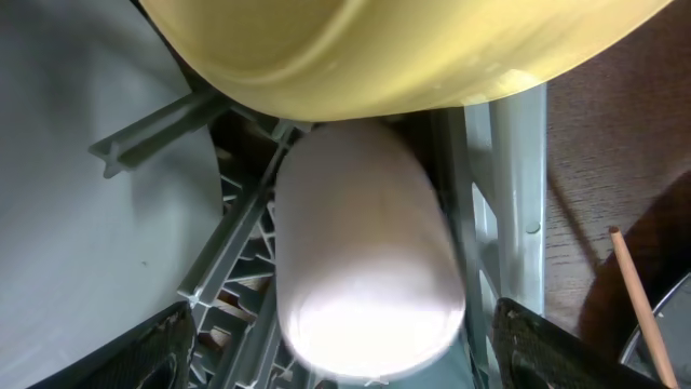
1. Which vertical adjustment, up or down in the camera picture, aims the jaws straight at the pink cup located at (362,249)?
up
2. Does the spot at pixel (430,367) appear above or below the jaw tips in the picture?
below
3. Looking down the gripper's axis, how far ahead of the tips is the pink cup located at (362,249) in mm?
13
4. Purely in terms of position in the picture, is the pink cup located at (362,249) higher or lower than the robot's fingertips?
higher
